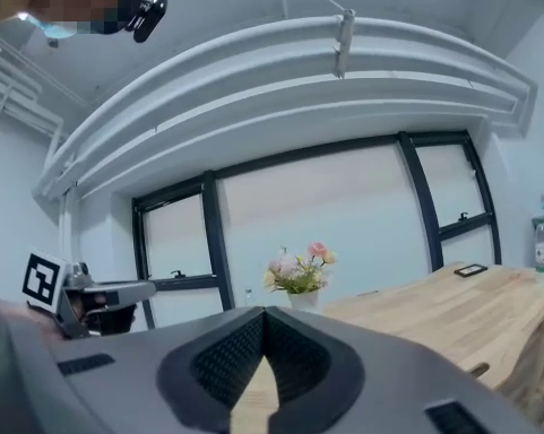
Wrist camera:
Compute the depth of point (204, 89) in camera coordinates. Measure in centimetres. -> ~81.7 cm
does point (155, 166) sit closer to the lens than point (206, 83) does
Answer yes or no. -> no
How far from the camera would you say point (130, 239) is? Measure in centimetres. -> ~137.8 cm
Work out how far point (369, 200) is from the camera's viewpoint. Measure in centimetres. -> ~123.7 cm
